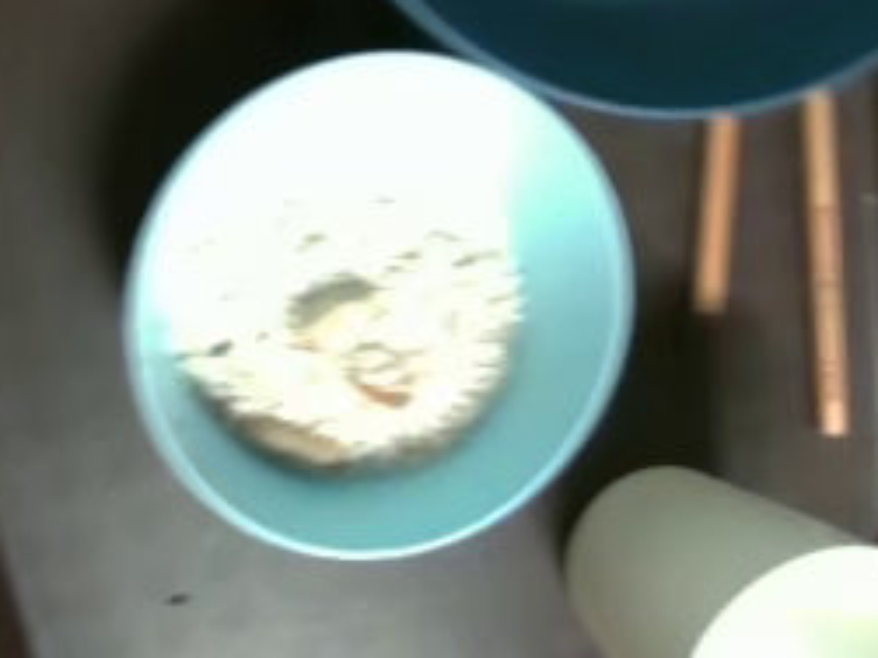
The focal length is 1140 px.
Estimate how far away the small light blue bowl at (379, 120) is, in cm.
27.1
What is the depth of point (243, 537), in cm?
32.0
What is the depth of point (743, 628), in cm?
26.5
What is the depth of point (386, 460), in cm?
29.7
